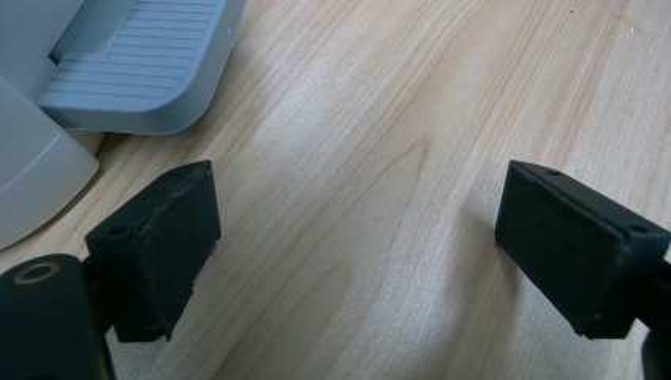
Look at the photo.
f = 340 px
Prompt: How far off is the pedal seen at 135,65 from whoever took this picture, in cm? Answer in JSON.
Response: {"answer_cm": 8.6}

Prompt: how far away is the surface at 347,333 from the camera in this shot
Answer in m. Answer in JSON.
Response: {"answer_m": 0.092}

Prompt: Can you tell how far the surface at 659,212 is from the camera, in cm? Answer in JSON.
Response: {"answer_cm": 10.6}

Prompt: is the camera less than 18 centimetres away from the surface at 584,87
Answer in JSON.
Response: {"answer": true}

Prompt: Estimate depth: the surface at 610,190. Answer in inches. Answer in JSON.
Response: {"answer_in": 4.3}

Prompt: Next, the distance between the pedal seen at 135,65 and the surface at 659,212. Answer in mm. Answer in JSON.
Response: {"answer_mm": 157}

